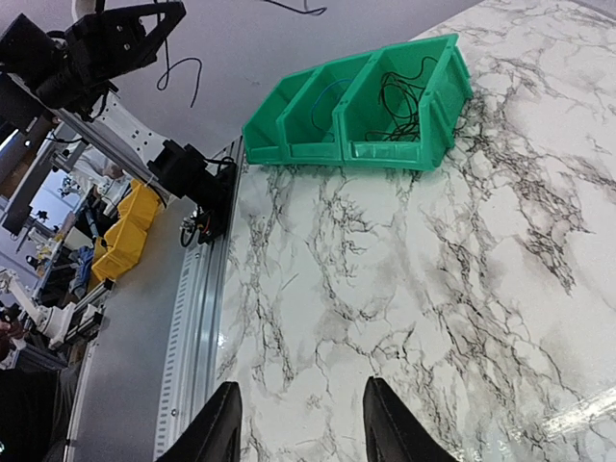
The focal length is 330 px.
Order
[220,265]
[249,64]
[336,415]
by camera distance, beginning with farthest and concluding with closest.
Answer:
[249,64] → [220,265] → [336,415]

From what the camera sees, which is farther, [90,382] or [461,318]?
[90,382]

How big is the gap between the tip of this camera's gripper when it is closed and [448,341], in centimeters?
18.8

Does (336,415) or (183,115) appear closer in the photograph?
(336,415)

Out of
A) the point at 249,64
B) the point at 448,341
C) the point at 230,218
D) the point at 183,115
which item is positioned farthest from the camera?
the point at 183,115

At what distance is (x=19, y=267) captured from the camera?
104.41 inches

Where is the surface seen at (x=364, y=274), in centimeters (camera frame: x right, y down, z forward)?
(6.4, 4.6, 32.7)

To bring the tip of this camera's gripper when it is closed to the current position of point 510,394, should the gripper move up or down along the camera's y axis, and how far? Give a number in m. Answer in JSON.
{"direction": "down", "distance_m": 0.064}

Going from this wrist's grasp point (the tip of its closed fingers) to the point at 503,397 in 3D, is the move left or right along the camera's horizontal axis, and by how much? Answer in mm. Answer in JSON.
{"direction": "right", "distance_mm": 143}

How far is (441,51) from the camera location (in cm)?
34.8

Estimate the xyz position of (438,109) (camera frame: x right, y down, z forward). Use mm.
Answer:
(140, -121, 301)

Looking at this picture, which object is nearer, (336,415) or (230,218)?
(336,415)

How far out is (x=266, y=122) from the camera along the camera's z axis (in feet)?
1.920

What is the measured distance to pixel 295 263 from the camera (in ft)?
1.318

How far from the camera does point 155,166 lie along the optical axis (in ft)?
1.728

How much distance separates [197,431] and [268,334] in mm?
306

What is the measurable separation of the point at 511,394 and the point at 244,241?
0.409m

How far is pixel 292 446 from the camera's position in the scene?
0.261m

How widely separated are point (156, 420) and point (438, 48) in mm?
631

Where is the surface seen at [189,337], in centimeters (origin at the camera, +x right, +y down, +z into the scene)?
(-16.4, 16.0, 45.5)

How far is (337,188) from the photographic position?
432mm

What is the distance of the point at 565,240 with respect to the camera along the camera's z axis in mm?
210

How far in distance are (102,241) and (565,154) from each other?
5.711 ft

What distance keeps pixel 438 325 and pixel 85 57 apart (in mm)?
387

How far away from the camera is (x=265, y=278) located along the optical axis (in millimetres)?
420

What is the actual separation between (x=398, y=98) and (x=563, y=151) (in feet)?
0.799

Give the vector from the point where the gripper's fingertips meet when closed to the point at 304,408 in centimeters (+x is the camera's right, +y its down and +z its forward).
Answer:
(0.3, 11.6, 18.6)
